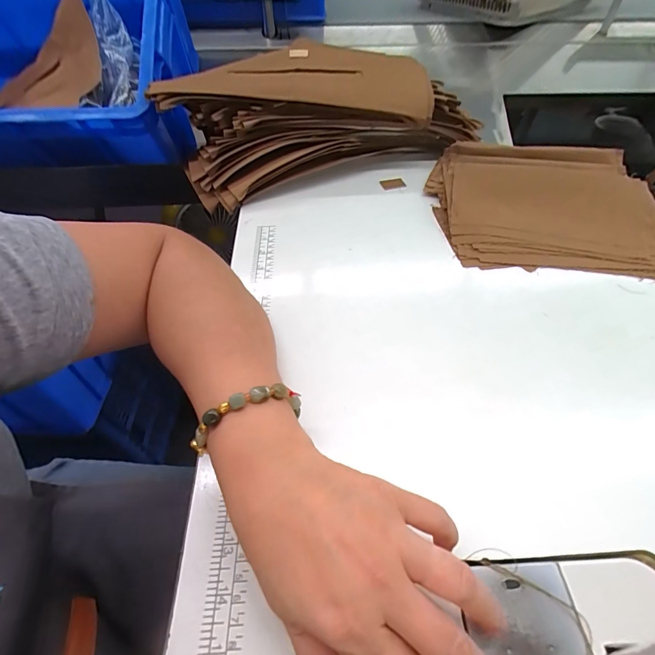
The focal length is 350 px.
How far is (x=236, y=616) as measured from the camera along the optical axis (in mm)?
202

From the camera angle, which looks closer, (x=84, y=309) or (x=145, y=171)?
(x=84, y=309)

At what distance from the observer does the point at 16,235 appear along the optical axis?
8.14 inches

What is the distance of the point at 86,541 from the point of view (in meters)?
0.31

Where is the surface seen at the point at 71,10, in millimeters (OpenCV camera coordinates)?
(-371, -459, 510)

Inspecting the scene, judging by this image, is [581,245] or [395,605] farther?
[581,245]

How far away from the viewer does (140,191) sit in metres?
0.54

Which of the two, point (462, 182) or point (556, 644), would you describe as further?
point (462, 182)

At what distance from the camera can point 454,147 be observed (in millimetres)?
481

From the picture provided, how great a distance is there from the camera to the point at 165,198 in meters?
0.56

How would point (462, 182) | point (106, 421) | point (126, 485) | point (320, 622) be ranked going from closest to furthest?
point (320, 622) → point (126, 485) → point (462, 182) → point (106, 421)

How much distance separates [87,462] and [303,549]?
377mm

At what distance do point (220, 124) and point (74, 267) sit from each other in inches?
12.40

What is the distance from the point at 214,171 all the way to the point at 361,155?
0.660ft

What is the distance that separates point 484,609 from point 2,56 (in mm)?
1039

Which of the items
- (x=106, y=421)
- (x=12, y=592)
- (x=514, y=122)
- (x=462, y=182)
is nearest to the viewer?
(x=12, y=592)

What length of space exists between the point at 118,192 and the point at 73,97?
0.17m

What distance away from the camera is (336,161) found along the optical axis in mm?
477

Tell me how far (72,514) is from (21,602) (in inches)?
5.95

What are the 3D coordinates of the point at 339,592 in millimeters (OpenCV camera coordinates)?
(6, 124, 165)

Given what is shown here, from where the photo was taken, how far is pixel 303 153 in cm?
45.6

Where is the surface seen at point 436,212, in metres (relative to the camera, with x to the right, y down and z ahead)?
(0.136, -0.143, 0.437)

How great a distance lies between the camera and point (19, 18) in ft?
2.01
